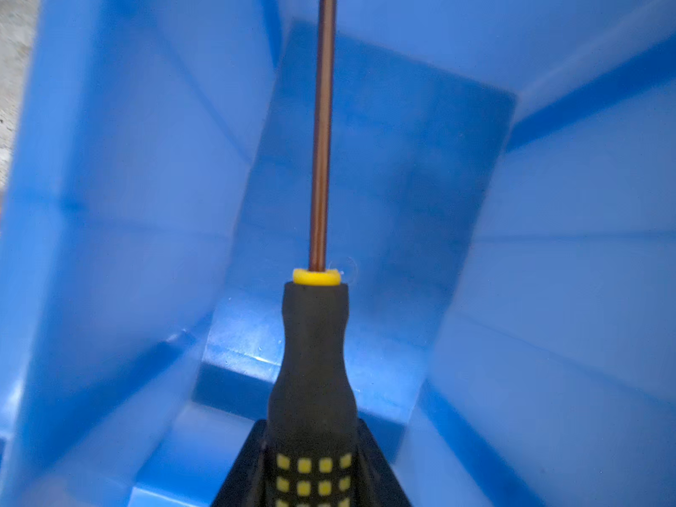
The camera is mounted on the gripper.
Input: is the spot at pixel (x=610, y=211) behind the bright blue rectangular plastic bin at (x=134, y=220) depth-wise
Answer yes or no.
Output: Yes.
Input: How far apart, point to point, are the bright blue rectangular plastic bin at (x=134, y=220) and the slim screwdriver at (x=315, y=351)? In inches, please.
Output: 2.2
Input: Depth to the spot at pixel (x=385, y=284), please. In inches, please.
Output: 6.4
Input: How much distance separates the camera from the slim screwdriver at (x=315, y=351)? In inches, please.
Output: 2.8
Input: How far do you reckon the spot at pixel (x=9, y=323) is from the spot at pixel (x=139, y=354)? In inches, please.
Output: 1.8
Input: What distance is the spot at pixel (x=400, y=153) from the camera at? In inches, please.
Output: 6.3
